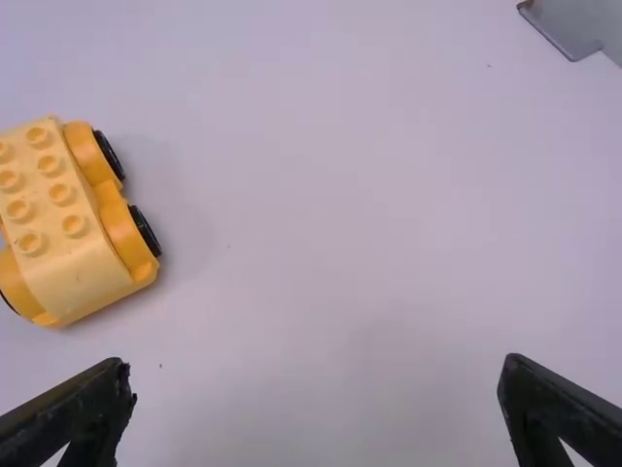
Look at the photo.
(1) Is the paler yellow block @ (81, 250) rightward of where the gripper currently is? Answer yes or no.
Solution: No.
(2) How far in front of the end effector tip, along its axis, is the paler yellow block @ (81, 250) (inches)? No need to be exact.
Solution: 2 inches more.
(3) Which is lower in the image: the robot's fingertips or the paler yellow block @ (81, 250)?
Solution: In the image, the robot's fingertips appear lower than the paler yellow block @ (81, 250).
